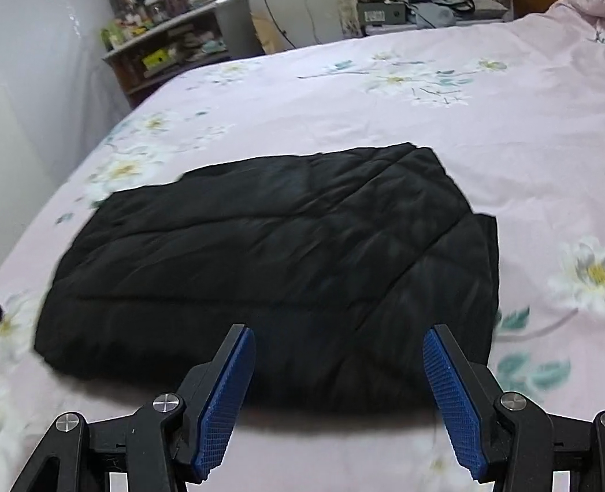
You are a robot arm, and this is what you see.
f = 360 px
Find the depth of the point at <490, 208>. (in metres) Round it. Approximately 0.36 metres.
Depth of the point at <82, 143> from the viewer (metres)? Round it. Approximately 1.35 metres.
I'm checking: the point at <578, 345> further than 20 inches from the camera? No.
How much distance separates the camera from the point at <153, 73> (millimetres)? Approximately 1527 millimetres.
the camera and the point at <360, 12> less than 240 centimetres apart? Yes.
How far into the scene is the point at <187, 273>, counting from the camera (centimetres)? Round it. Approximately 28 centimetres.
